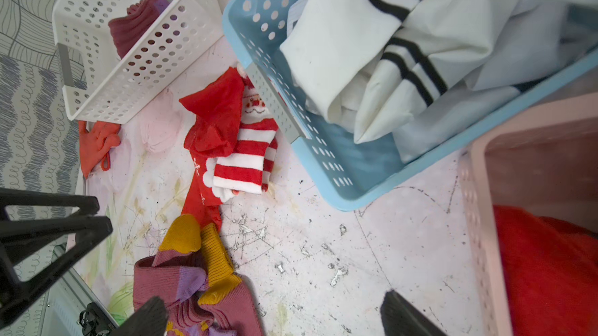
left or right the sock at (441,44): right
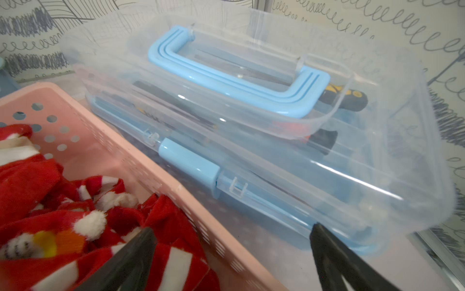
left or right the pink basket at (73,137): left
